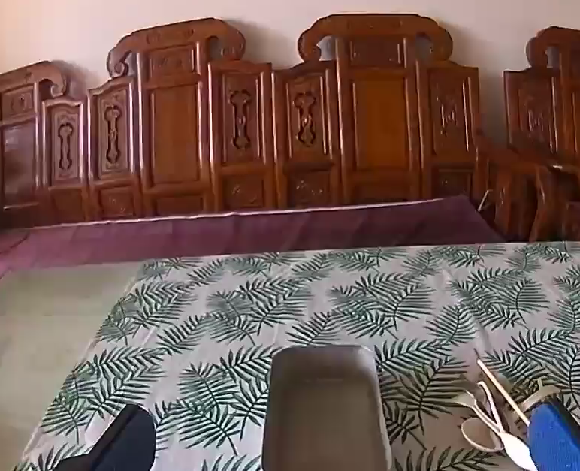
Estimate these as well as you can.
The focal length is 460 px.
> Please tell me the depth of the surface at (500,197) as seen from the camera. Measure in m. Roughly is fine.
1.22
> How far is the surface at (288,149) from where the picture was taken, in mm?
1534
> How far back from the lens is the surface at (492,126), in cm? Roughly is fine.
150
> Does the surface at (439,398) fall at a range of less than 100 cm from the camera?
yes
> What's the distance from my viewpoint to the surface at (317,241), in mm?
1256
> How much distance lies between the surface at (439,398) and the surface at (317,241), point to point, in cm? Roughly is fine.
77
